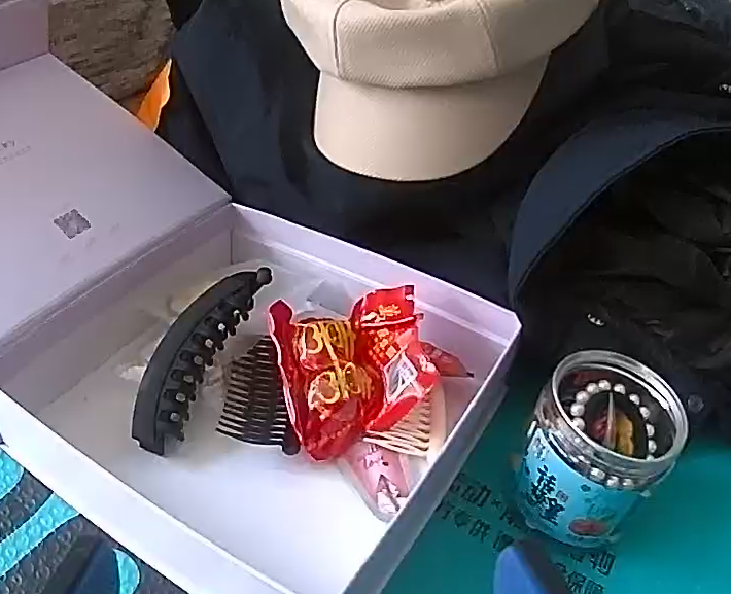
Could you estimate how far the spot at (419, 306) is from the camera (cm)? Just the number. 40.9
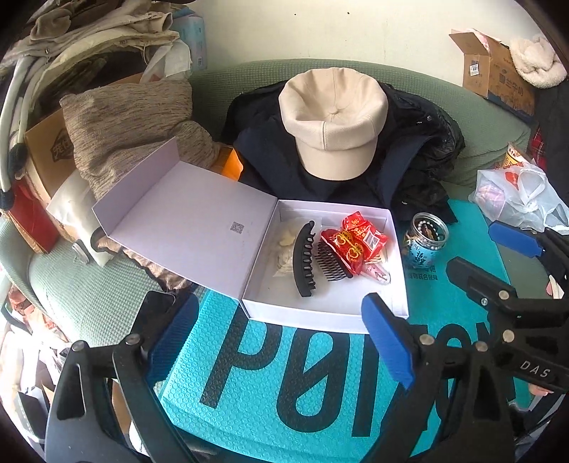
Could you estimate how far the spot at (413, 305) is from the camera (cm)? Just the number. 30.4
